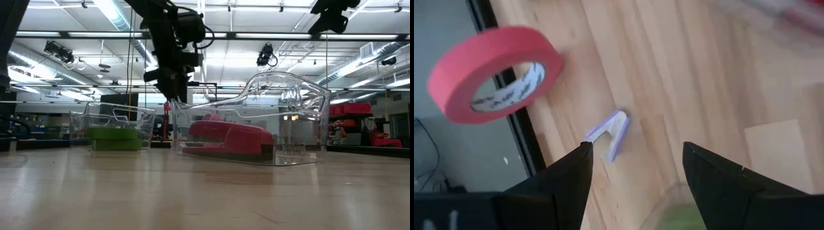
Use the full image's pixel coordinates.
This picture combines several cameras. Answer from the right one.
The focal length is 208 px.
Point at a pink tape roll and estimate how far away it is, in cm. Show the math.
Pixel: (493, 73)
Opposite edges: (438, 107), (548, 41)
Span in the image = sqrt((548 - 438)^2 + (107 - 41)^2) = 128 px
Physical span: about 10.9 cm
Distance = focal length * physical span / span in the image = 208 * 10.9 / 128 = 17.7 cm
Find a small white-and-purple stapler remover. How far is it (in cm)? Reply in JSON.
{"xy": [618, 125], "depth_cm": 22.9}
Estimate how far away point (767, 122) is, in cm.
18.4
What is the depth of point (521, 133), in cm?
27.7
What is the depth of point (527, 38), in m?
0.18
